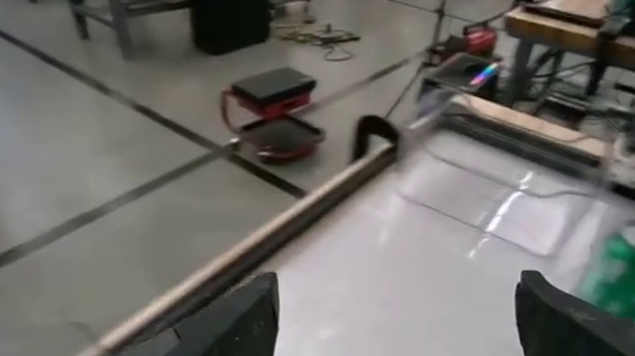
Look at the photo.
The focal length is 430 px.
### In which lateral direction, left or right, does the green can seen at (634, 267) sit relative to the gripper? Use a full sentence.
Aligning the TCP with the green can seen at (634, 267) requires a shift to the right.

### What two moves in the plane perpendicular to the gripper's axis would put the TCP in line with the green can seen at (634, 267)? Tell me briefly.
Move 231 mm to the right and 110 mm down.

